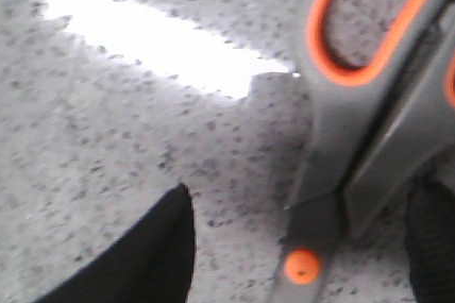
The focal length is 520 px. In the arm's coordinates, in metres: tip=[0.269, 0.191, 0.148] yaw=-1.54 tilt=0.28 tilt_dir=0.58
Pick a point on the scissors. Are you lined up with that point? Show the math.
Scissors: pixel (386, 69)
Where the gripper would land: (322, 180)
Error right in the picture ≈ 0.019 m
Error up in the picture ≈ 0.031 m
Picture right, in the arm's axes = (cos(yaw), sin(yaw)) = (cos(-1.54), sin(-1.54)) = (0.031, -1.000)
Picture up, in the arm's axes = (-sin(yaw), cos(yaw)) = (1.000, 0.031)
Move = error right * picture right + error up * picture up = 0.019 * (0.031, -1.000) + 0.031 * (1.000, 0.031) = (0.032, -0.018) m
Goal = tip + move = (0.269, 0.191) + (0.032, -0.018) = (0.301, 0.173) m
Distance to move = sqrt(0.032^2 + (-0.018)^2) = 0.037 m
Lined up (within 0.02 m)? 0.037 >= 0.02, so no
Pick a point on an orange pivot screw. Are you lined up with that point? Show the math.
Orange pivot screw: pixel (301, 266)
Where the gripper would land: (322, 180)
Error right in the picture ≈ -0.006 m
Error up in the picture ≈ -0.024 m
Picture right, in the arm's axes = (cos(yaw), sin(yaw)) = (cos(-1.54), sin(-1.54)) = (0.031, -1.000)
Picture up, in the arm's axes = (-sin(yaw), cos(yaw)) = (1.000, 0.031)
Move = error right * picture right + error up * picture up = -0.006 * (0.031, -1.000) + (-0.024) * (1.000, 0.031) = (-0.024, 0.005) m
Goal = tip + move = (0.269, 0.191) + (-0.024, 0.005) = (0.245, 0.196) m
Distance to move = sqrt((-0.024)^2 + 0.005^2) = 0.025 m
Lined up (within 0.02 m)? 0.025 >= 0.02, so no
